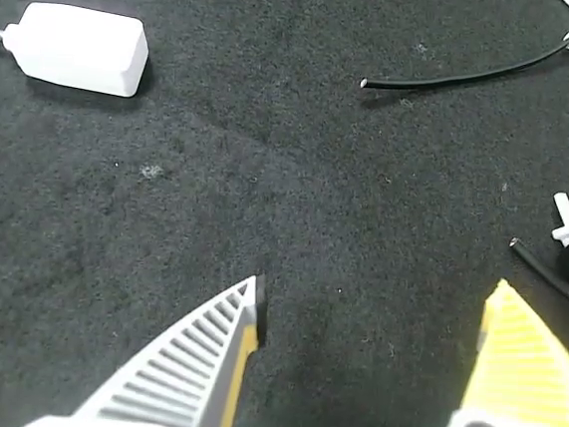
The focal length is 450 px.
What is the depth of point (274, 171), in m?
0.193
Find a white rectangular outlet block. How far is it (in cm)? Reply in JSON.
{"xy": [77, 49], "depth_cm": 18.4}
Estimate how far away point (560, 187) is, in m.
0.212
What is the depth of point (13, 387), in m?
0.146
